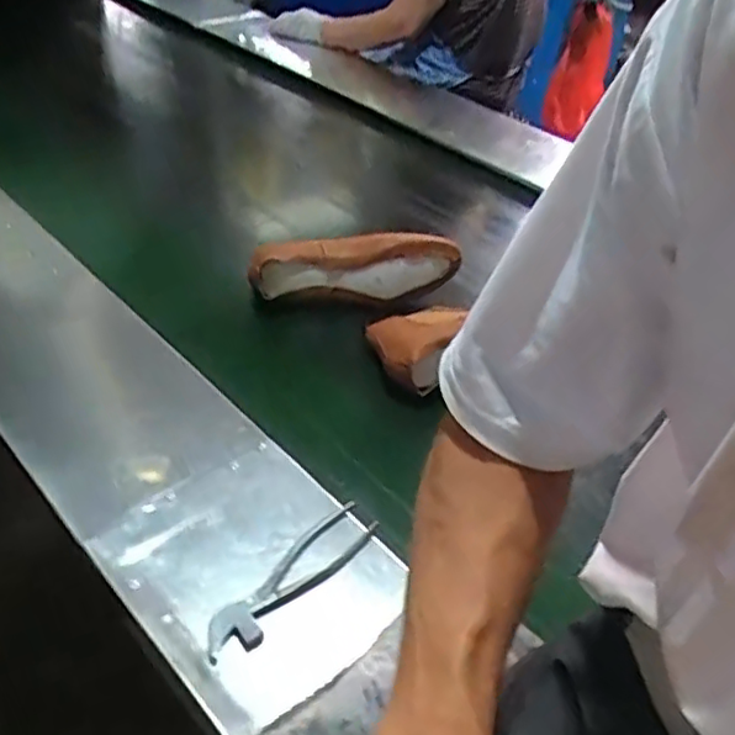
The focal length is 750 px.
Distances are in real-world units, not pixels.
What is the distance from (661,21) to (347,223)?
2.62 meters

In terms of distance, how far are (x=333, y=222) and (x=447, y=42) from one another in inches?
42.35

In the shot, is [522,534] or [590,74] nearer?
[522,534]

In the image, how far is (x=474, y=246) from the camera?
1809 mm

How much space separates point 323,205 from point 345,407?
1863 millimetres

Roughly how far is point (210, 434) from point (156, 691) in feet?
2.45

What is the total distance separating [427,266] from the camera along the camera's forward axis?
106.5 cm

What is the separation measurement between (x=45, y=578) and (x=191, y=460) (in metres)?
0.81

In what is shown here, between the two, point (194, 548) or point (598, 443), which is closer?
point (598, 443)

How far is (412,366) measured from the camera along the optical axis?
899 millimetres

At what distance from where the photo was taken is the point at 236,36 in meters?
2.53

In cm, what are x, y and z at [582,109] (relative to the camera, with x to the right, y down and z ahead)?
(75.4, -90.5, 262.8)

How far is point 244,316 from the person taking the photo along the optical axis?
1005 millimetres

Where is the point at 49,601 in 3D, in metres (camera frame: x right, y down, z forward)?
(-0.605, 0.445, 1.429)

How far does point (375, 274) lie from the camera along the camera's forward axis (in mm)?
1051

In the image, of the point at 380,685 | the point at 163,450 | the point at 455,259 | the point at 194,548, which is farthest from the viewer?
the point at 455,259

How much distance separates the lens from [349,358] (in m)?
0.98

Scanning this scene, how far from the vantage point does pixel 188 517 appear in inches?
29.20

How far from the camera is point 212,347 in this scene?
3.148 ft

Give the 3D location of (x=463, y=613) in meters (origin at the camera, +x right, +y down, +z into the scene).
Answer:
(0.050, 0.128, 0.392)

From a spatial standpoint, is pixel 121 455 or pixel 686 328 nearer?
pixel 686 328

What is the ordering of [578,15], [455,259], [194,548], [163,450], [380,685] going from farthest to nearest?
[578,15] > [455,259] > [163,450] > [194,548] > [380,685]
